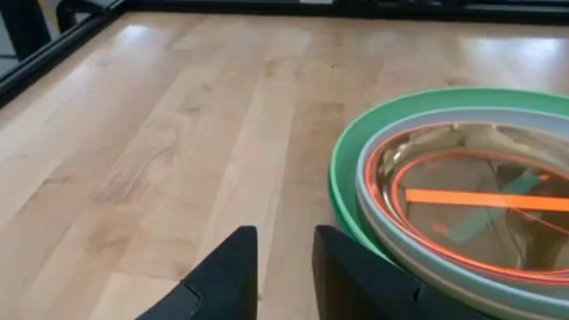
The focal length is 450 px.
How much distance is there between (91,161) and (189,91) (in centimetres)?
15.6

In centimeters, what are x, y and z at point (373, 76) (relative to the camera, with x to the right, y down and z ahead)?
(10.4, -9.9, 54.9)

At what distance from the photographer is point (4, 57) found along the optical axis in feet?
10.11

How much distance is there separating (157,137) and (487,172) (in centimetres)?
28.0

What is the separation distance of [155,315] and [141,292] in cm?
22.7

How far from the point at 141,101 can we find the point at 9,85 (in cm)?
15.3

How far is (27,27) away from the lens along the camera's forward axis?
1.54 meters

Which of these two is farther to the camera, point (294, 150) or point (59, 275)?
point (294, 150)

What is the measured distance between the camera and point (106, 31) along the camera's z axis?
67.3 cm

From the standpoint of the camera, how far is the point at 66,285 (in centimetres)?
27.1

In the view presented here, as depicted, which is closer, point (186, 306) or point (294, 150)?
point (186, 306)

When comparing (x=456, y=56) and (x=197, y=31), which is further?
(x=197, y=31)

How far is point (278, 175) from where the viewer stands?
0.38 meters

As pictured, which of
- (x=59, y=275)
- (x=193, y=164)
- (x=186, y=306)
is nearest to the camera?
(x=186, y=306)

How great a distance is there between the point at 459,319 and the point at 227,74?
0.50m

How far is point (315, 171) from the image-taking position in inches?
15.06

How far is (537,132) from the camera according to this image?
350 millimetres

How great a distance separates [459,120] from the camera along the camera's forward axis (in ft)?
1.21

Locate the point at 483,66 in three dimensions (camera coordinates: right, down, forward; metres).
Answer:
(0.240, -0.114, 0.577)

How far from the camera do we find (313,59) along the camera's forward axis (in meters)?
0.59

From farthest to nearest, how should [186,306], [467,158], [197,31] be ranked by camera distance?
[197,31] → [467,158] → [186,306]

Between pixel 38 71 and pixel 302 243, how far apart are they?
1.361 ft

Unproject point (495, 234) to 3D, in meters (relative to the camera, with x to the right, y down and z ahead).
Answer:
(0.124, 0.044, 0.277)
